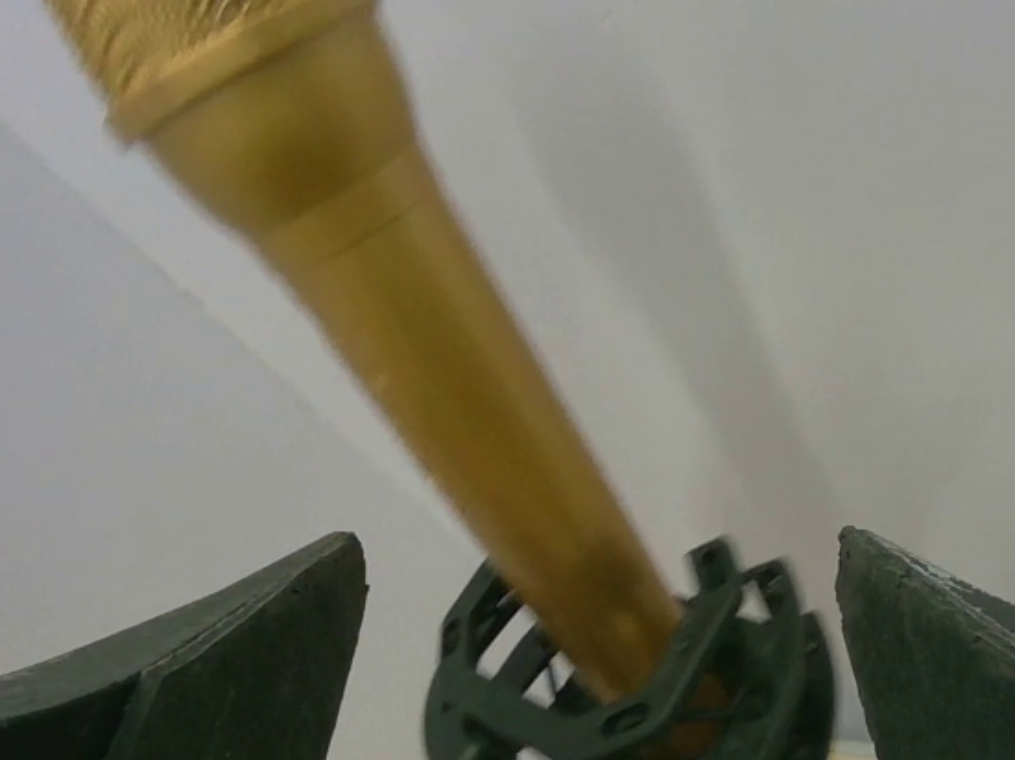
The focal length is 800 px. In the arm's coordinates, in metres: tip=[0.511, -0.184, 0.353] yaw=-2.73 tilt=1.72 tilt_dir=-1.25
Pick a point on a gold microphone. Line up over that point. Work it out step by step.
Gold microphone: pixel (451, 388)
Going straight down, the gripper lands at: (663, 677)
Gap right in the image ≈ -0.006 m
Gap up in the image ≈ 0.024 m
Image right, in the arm's axes = (cos(yaw), sin(yaw)) = (cos(-2.73), sin(-2.73)) = (-0.916, -0.400)
Image up, in the arm's axes = (-sin(yaw), cos(yaw)) = (0.400, -0.916)
Move = gap right × image right + gap up × image up = -0.006 × (-0.916, -0.400) + 0.024 × (0.400, -0.916) = (0.015, -0.020) m
New position = tip + move = (0.511, -0.184) + (0.015, -0.020) = (0.526, -0.204) m
Length of the move = √(0.015² + (-0.020)²) = 0.025 m
Lined up already (within 0.02 m)? 0.025 ≥ 0.02, so no
